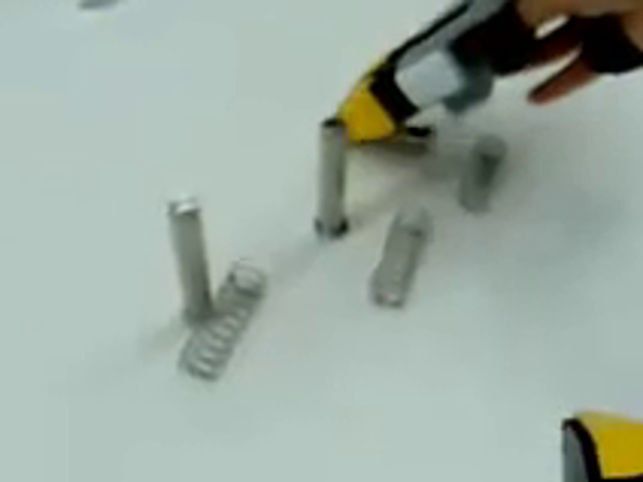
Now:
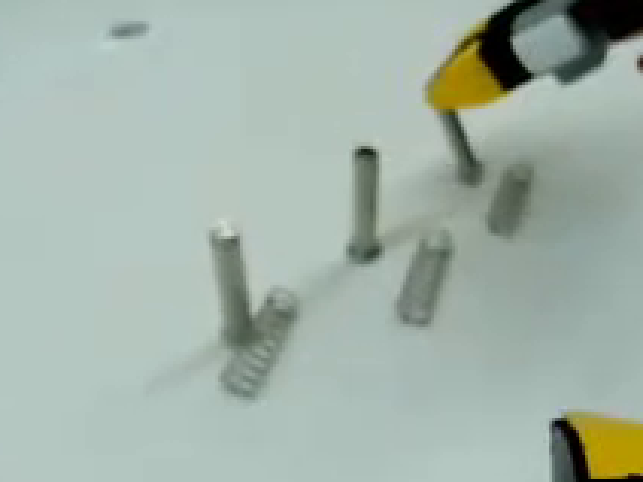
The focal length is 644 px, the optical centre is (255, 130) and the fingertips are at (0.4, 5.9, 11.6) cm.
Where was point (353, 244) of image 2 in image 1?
[320, 219]
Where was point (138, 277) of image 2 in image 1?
[98, 253]
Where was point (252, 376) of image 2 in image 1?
[212, 357]
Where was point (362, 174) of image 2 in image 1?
[329, 147]
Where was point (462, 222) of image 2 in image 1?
[435, 199]
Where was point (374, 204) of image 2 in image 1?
[342, 178]
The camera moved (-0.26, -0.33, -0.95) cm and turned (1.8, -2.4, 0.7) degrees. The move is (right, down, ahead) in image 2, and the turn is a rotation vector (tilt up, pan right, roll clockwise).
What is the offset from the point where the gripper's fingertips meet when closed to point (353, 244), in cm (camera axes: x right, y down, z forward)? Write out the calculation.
Same point in image 1: (320, 219)
Lens distortion: small
Corrected for the turn = (320, 219) rotated by (-1.8, 2.4, -0.7) degrees = (349, 239)
Parallax in y = 239 - 244 = -5 px, too small to triangulate
Depth ≈ 30.2 cm
Right of the camera = (x - centre x) · depth / focal length = (353 - 255) · 30.2 / 644 = 4.6 cm
Down from the camera = (y - centre y) · depth / focal length = (244 - 130) · 30.2 / 644 = 5.3 cm
Offset = (right, down, depth) - fingertips = (4.6, 5.3, 30.2) - (0.4, 5.9, 11.6) = (4.2, -0.6, 18.6) cm
Between the fingers? no
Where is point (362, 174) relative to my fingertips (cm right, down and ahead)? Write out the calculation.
Same point in image 1: (329, 147)
Lens distortion: small
Corrected for the turn = (329, 147) rotated by (-1.8, 2.4, -0.7) degrees = (357, 166)
Parallax in y = 166 - 174 = -8 px, too small to triangulate
Depth ≈ 27.8 cm
Right of the camera = (x - centre x) · depth / focal length = (362 - 255) · 27.8 / 644 = 4.6 cm
Down from the camera = (y - centre y) · depth / focal length = (174 - 130) · 27.8 / 644 = 1.9 cm
Offset = (right, down, depth) - fingertips = (4.6, 1.9, 27.8) - (0.4, 5.9, 11.6) = (4.2, -4.0, 16.2) cm
Between the fingers? no
